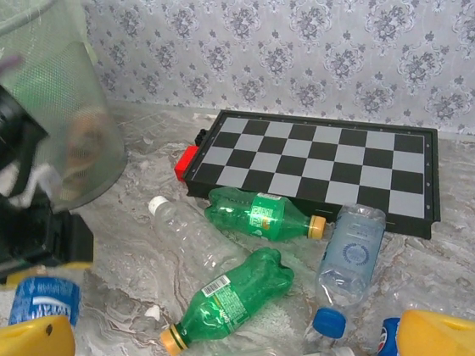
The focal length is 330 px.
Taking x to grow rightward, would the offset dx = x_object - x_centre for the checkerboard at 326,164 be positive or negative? Positive.
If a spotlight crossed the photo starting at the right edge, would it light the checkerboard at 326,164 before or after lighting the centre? Before.
